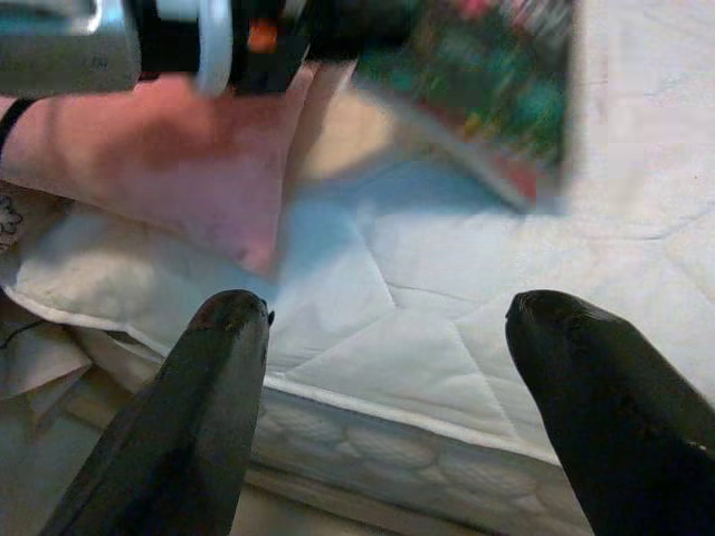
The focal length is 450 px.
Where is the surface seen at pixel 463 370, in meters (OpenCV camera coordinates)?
(0.058, 0.058, 0.253)

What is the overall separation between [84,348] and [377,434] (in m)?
0.290

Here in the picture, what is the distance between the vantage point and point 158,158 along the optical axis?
0.827ft

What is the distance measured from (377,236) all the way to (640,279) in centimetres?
14.6

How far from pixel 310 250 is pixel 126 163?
0.376ft

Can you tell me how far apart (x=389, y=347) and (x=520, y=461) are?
0.095 metres

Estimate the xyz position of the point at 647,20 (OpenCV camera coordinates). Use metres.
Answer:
(0.226, -0.191, 0.355)

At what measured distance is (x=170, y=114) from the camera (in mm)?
250

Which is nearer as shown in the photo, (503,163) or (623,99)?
(503,163)

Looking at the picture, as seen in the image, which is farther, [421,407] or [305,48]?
[421,407]

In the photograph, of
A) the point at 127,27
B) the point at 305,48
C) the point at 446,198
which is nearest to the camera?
the point at 127,27

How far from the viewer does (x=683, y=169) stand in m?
0.267

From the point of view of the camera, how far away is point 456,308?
0.257 m

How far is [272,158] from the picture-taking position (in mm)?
292

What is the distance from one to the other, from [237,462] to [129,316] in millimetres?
285

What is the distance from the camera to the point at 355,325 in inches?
10.70

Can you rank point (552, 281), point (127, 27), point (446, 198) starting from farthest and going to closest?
point (446, 198), point (552, 281), point (127, 27)

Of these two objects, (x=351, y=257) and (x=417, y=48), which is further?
(x=351, y=257)

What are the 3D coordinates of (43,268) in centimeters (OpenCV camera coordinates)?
(-22.3, 0.2, 32.1)

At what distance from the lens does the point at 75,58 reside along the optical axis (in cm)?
15.4

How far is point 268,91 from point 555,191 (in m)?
0.175

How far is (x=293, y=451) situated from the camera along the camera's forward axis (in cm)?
45.4

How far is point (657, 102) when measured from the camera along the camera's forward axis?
0.301 metres
